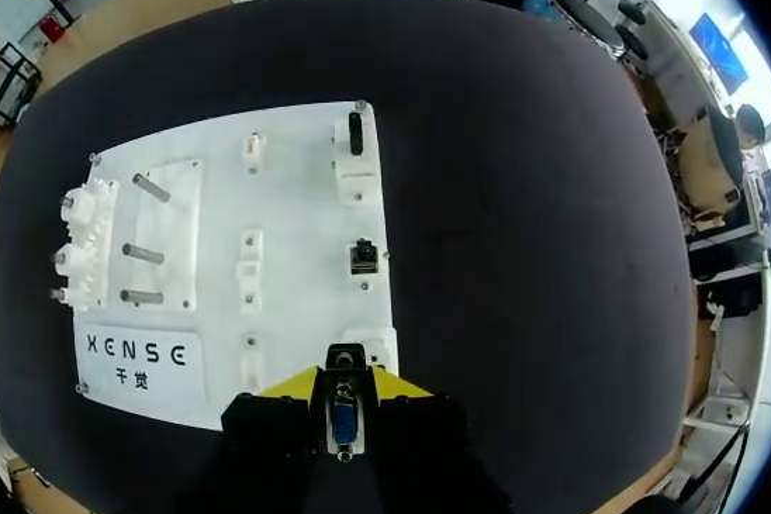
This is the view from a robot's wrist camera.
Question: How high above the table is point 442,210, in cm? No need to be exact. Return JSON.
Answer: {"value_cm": 0}

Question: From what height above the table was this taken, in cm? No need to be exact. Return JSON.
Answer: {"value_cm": 21}

